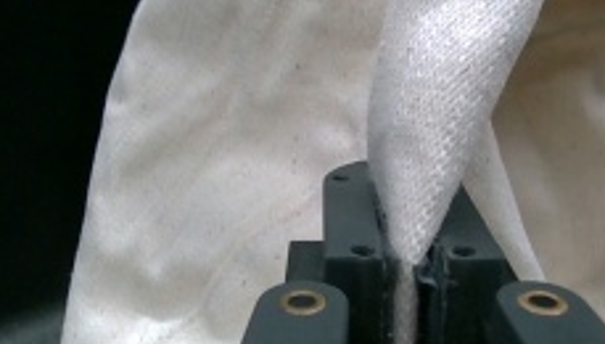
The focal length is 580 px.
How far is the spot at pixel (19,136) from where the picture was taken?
Roughly 125.3 cm.

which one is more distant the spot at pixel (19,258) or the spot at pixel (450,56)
The spot at pixel (19,258).

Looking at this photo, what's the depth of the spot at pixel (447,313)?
Roughly 7.9 cm.

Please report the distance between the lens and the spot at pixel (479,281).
Roughly 7.9 cm.

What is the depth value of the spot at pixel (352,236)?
Roughly 8.6 cm.

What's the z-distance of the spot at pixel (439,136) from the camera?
Roughly 9.0 cm.

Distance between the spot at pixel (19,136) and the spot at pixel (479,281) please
Roughly 133.2 cm.

